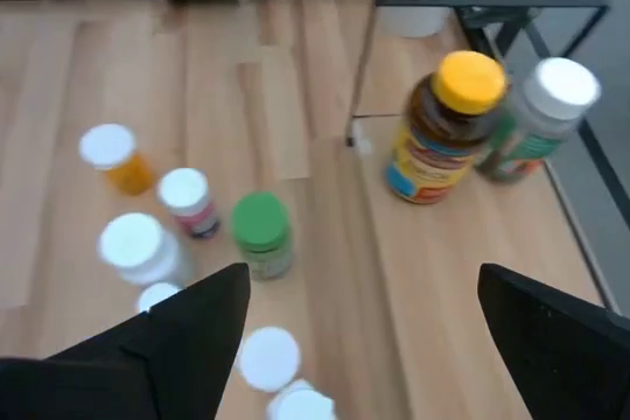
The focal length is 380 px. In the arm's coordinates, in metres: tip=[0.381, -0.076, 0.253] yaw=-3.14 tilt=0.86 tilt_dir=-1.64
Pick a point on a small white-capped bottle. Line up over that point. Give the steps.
Small white-capped bottle: at (184, 194)
Where the gripper would land: (320, 371)
Offset right in the image ≈ -0.120 m
Offset up in the image ≈ 0.127 m
Image right, in the arm's axes = (cos(yaw), sin(yaw)) = (cos(-3.14), sin(-3.14)) = (-1.000, -0.002)
Image up, in the arm's axes = (-sin(yaw), cos(yaw)) = (0.002, -1.000)
Move = offset right × image right + offset up × image up = -0.120 × (-1.000, -0.002) + 0.127 × (0.002, -1.000) = (0.120, -0.127) m
Target = tip + move = (0.381, -0.076) + (0.120, -0.127) = (0.501, -0.203) m
Distance to move = √(0.120² + (-0.127)²) = 0.175 m
Lined up before the move (within 0.02 m)? 0.175 ≥ 0.02, so no
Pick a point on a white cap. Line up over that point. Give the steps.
White cap: at (562, 86)
Where the gripper would land: (320, 371)
Offset right in the image ≈ 0.176 m
Offset up in the image ≈ 0.191 m
Image right, in the arm's axes = (cos(yaw), sin(yaw)) = (cos(-3.14), sin(-3.14)) = (-1.000, -0.002)
Image up, in the arm's axes = (-sin(yaw), cos(yaw)) = (0.002, -1.000)
Move = offset right × image right + offset up × image up = 0.176 × (-1.000, -0.002) + 0.191 × (0.002, -1.000) = (-0.176, -0.191) m
Target = tip + move = (0.381, -0.076) + (-0.176, -0.191) = (0.205, -0.267) m
Distance to move = √((-0.176)² + (-0.191)²) = 0.260 m
Lined up before the move (within 0.02 m)? 0.260 ≥ 0.02, so no
